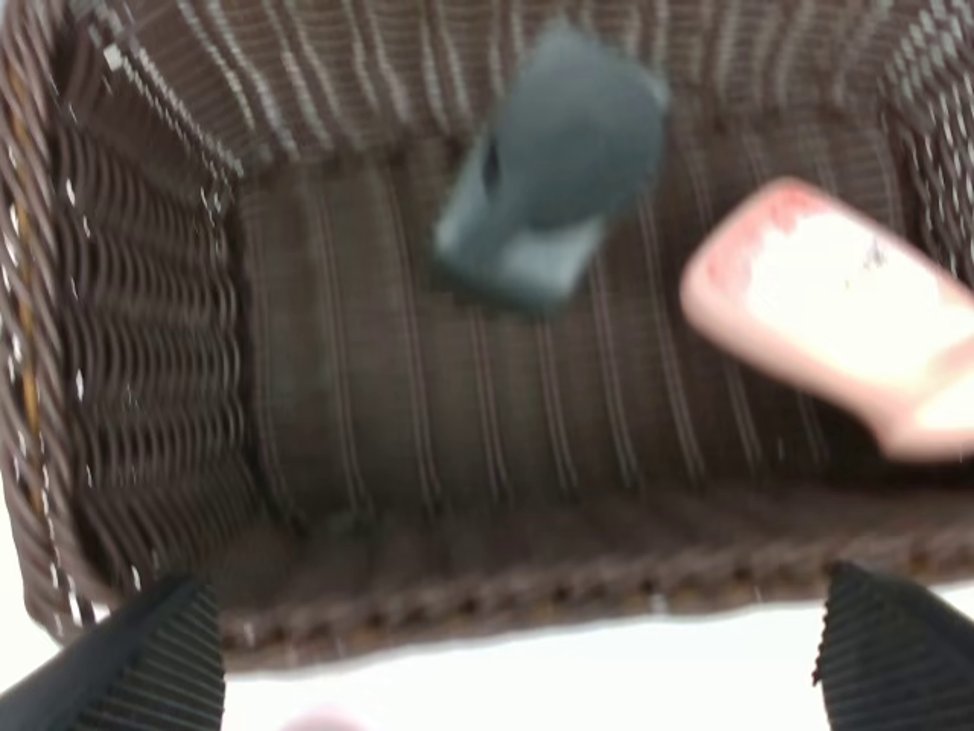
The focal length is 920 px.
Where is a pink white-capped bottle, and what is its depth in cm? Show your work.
Pixel: (839, 314)
Endpoints: (808, 392), (905, 242)
Size in the image = sqrt((905 - 808)**2 + (392 - 242)**2) = 179 px
Physical size ~ 5.3 cm
Distance = focal length * physical size / size in the image = 920 * 5.3 / 179 = 27.2 cm
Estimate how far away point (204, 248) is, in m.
0.291
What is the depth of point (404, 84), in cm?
28.6
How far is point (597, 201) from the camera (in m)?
0.174
